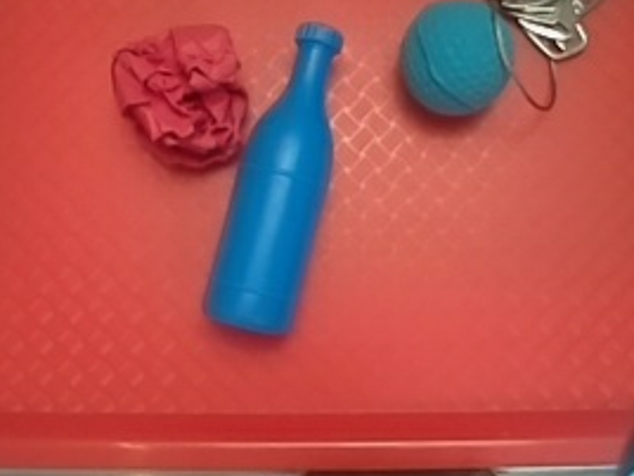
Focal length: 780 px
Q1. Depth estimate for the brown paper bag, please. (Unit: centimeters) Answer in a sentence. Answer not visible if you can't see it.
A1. not visible

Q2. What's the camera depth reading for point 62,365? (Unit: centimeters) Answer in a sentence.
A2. Measured from the camera, point 62,365 is 30.0 cm away.

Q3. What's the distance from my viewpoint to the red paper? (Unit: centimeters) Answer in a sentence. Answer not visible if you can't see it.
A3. Along the camera's viewing axis, the red paper is 27.2 cm out.

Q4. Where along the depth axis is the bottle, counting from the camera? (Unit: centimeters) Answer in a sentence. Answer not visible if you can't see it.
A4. The picture puts the bottle at a depth of 27.3 cm.

